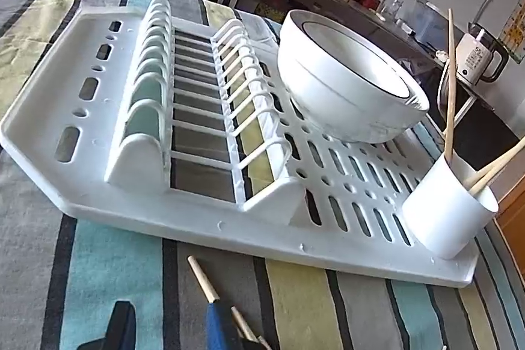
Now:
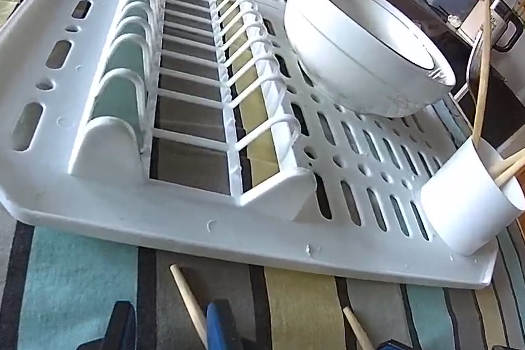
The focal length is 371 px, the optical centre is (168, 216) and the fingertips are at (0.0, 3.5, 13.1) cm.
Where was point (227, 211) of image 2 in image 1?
[233, 215]
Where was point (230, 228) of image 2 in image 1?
[236, 228]
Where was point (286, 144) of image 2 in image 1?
[280, 162]
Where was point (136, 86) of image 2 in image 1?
[159, 114]
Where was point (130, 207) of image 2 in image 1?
[155, 210]
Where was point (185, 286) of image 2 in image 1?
[201, 273]
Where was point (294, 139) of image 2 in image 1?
[286, 159]
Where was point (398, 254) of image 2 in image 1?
[382, 255]
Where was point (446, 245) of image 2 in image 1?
[427, 249]
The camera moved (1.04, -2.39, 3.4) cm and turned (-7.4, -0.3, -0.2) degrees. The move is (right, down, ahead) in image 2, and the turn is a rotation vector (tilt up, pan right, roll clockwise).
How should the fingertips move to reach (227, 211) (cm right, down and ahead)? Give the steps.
In image 1: (233, 215)
Lens distortion: small
With the camera's turn undone = (233, 215) rotated by (7.4, 0.3, 0.2) degrees = (236, 167)
Parallax in y = 167 - 211 = -44 px
Pixels from centre = 167 - 216 = -49 px
Depth = (focal length · move down - pixels from centre · move ahead) / parallax = (371 · (-2.39) - (-49) · 3.4) / (-44) = (-886.69 - (-166.6)) / (-44) = -720.09 / (-44) = 16.4 cm
Right of the camera = (x - centre x) · depth / focal length = (227 - 168) · 16.4 / 371 = 2.6 cm
Down from the camera = (y - centre y) · depth / focal length = (211 - 216) · 16.4 / 371 = -0.2 cm
From the fingertips = (right, down, depth) - fingertips = (2.6, -0.2, 16.4) - (0.0, 3.5, 13.1) = (2.6, -3.7, 3.3) cm
If I closed now, would that point be between the fingertips? no
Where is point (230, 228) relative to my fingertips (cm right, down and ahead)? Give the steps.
In image 1: (236, 228)
Lens distortion: small
With the camera's turn undone = (236, 228) rotated by (7.4, 0.3, 0.2) degrees = (238, 180)
Parallax in y = 180 - 228 = -48 px
Pixels from centre = 180 - 216 = -36 px
Depth = (focal length · move down - pixels from centre · move ahead) / parallax = (371 · (-2.39) - (-36) · 3.4) / (-48) = (-886.69 - (-122.4)) / (-48) = -764.29 / (-48) = 15.9 cm
Right of the camera = (x - centre x) · depth / focal length = (230 - 168) · 15.9 / 371 = 2.7 cm
Down from the camera = (y - centre y) · depth / focal length = (228 - 216) · 15.9 / 371 = 0.5 cm
From the fingertips = (right, down, depth) - fingertips = (2.7, 0.5, 15.9) - (0.0, 3.5, 13.1) = (2.7, -3.0, 2.8) cm
If I closed now, would that point be between the fingertips? no
